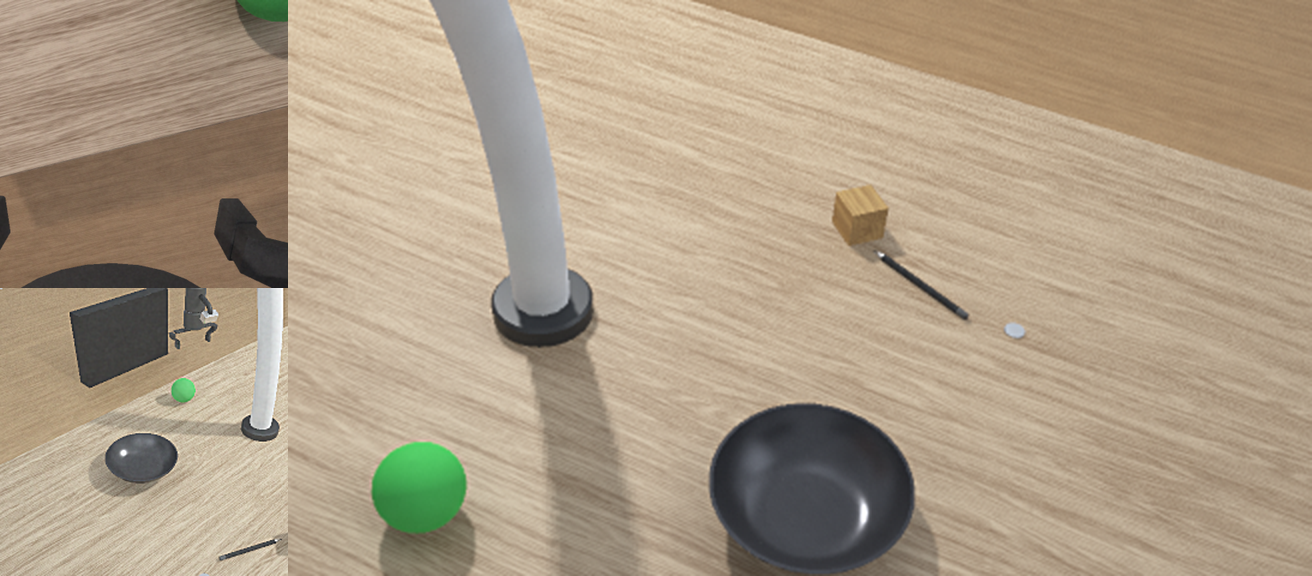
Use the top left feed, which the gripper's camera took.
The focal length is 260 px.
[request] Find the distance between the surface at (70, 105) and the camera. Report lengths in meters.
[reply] Depth: 0.191 m.
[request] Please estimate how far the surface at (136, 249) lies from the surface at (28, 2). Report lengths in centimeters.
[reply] roughly 138.5 cm
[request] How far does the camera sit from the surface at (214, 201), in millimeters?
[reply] Approximately 1318 mm.
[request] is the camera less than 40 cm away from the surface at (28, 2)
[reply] Yes.
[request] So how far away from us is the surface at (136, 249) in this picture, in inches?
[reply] About 54.3 in.
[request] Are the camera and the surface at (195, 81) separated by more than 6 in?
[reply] Yes.
